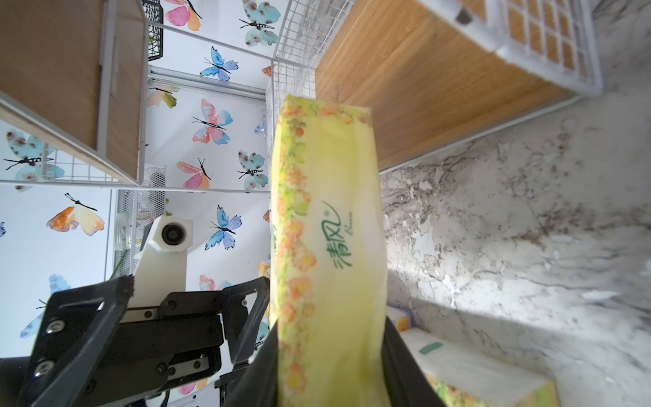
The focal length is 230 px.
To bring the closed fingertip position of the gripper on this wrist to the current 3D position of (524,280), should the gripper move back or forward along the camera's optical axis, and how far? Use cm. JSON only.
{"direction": "forward", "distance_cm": 3.7}

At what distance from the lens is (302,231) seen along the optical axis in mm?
74

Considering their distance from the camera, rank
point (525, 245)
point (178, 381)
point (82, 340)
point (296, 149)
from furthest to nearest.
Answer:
point (178, 381)
point (525, 245)
point (82, 340)
point (296, 149)

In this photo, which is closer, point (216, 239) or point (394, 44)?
point (394, 44)

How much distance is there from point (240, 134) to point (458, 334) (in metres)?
0.825

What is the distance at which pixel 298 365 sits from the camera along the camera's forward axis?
6.7 centimetres

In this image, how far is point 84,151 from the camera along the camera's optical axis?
154 mm

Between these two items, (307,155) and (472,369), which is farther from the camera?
(472,369)

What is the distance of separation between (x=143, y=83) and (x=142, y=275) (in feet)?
0.683

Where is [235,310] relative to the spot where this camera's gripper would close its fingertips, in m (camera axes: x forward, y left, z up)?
(0.114, 0.086, -0.042)

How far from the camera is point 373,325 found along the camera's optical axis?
0.074 metres

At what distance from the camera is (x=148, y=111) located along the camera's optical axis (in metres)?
0.707

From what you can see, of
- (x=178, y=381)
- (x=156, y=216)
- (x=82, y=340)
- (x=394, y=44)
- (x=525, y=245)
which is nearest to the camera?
(x=82, y=340)

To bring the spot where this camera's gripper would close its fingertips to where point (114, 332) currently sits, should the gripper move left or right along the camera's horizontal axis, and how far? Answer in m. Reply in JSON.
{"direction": "left", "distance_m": 0.102}

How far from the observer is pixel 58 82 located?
5.22 inches

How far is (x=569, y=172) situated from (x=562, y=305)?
6.4cm

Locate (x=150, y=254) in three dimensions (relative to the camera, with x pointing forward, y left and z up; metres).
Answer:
(0.201, 0.156, -0.043)

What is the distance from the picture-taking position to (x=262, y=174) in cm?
83.7

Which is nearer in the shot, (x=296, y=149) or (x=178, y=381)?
(x=296, y=149)

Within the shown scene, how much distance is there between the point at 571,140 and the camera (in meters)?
0.114

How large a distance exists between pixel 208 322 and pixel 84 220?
69.8 centimetres

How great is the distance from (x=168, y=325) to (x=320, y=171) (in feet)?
0.626

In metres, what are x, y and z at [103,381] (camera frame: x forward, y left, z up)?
(0.136, 0.135, -0.100)

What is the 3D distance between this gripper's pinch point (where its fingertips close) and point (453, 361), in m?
0.101

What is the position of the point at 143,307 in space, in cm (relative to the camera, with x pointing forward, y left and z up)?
(17.9, 14.5, -7.7)

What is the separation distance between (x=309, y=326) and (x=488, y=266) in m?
0.138

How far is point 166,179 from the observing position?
71.1 cm
